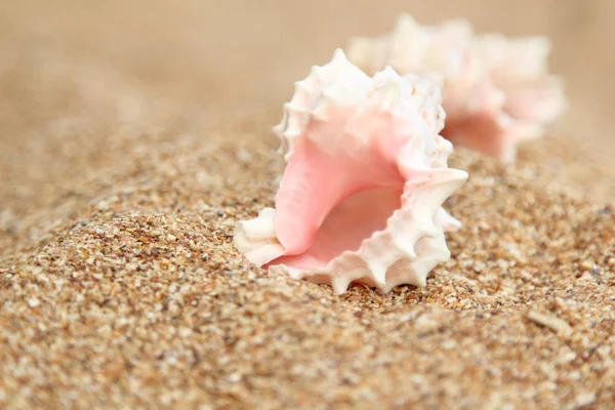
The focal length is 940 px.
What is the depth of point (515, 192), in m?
0.291
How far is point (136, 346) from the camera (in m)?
0.205
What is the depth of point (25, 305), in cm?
21.3
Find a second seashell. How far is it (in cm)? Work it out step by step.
Position in the image: (359, 181)
Opposite edges: (326, 282), (392, 69)
Apparent span = √((392 - 326)² + (282 - 69)²) = 223 px
True span ≈ 5.5 cm
Distance = focal length × true span / apparent span = 940 × 5.5 / 223 = 23.2 cm
